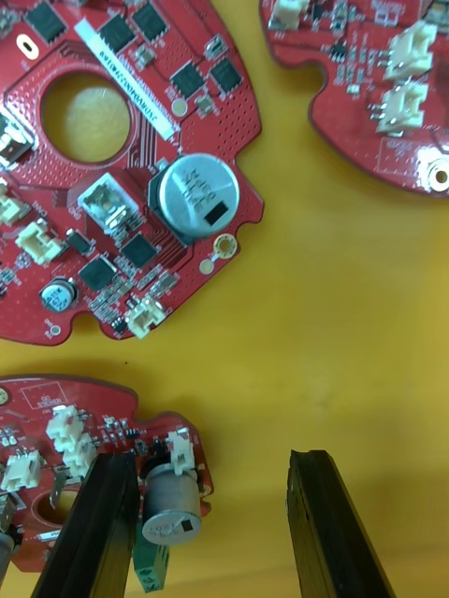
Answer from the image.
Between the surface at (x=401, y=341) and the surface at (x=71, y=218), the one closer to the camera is the surface at (x=71, y=218).
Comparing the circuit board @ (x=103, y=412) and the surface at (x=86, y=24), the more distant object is the circuit board @ (x=103, y=412).
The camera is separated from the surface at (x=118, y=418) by 0.103 meters.
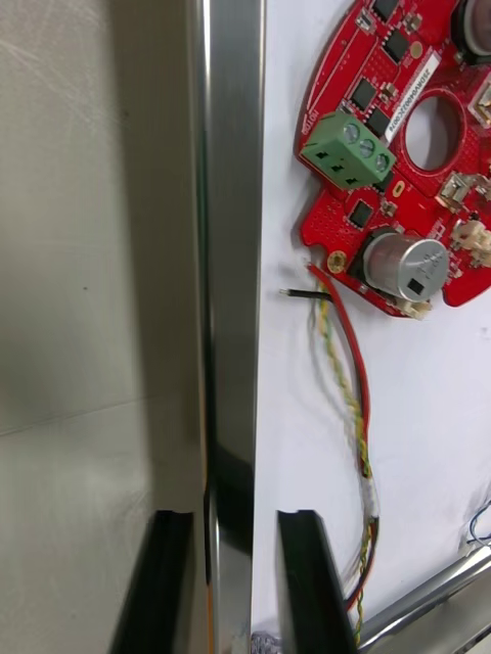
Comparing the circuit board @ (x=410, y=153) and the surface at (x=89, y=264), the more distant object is the circuit board @ (x=410, y=153).
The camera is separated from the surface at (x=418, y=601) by 0.229 meters.
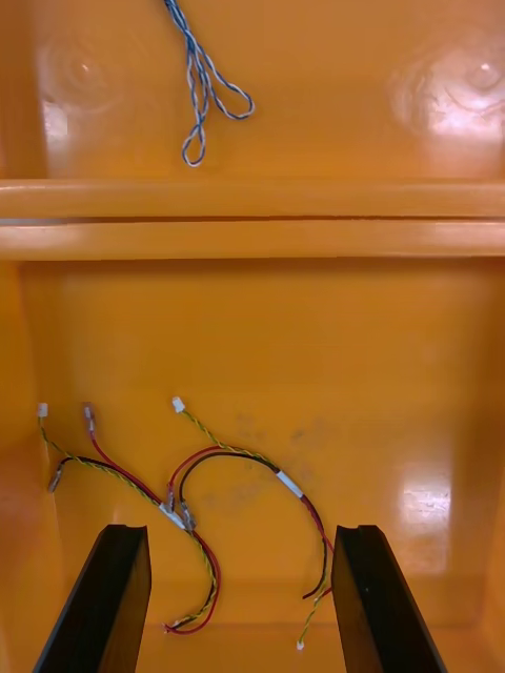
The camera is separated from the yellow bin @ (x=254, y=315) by 0.245 meters.
